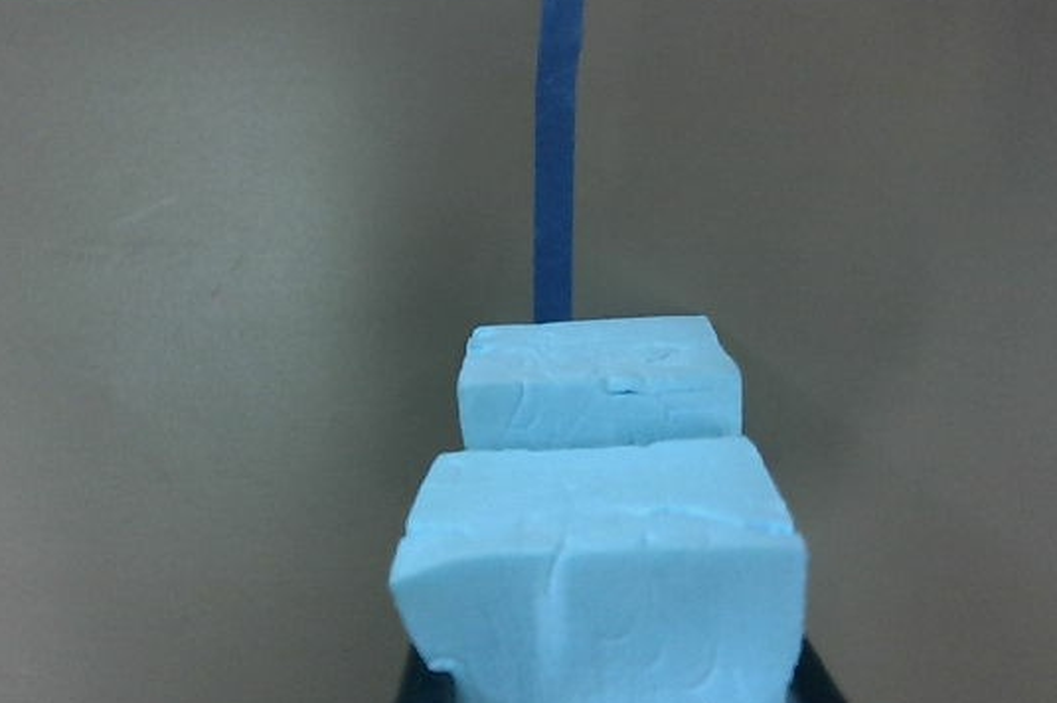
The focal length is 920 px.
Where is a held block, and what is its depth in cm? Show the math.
Location: (599, 619)
Opposite edges: (406, 622), (801, 622)
Apparent size = 801 − 406 = 395 px
Real size ≈ 5.6 cm
Depth = focal length × real size / apparent size = 920 × 5.6 / 395 = 13.0 cm
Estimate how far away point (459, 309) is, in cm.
24.2
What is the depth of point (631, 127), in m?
0.23
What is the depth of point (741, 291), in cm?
23.8
